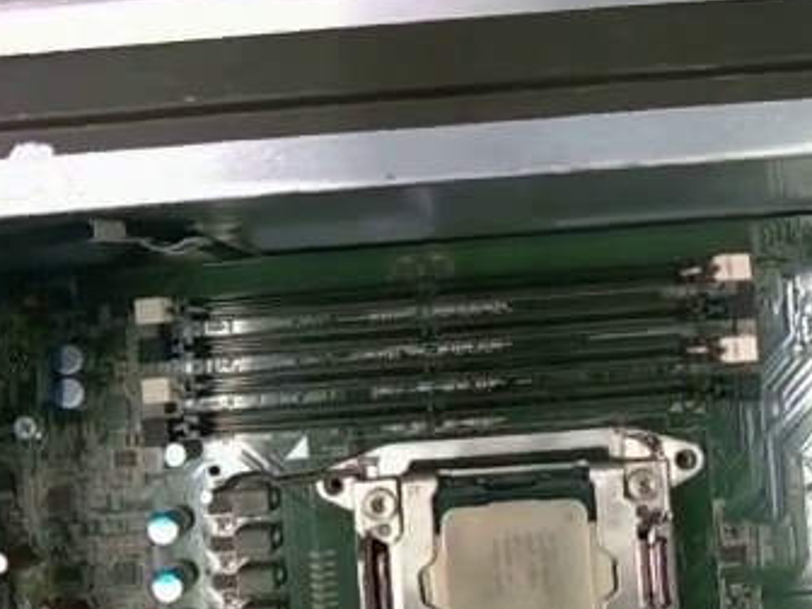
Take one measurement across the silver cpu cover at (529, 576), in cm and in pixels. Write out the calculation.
Physical span ≈ 8.1 cm
Edges: (362, 587), (673, 568)
Span in pixels = √((673 - 362)² + (587 - 568)²) = 312 px
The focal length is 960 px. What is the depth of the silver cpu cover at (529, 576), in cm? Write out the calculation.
Distance = focal length × physical span / span in pixels = 960 × 8.1 / 312 = 24.9 cm
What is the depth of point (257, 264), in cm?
25.8
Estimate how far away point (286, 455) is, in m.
0.257
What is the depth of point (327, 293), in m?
0.257
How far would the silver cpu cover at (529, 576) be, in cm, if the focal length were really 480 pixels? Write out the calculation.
Distance = focal length × physical span / span in pixels = 480 × 8.1 / 312 = 12.5 cm
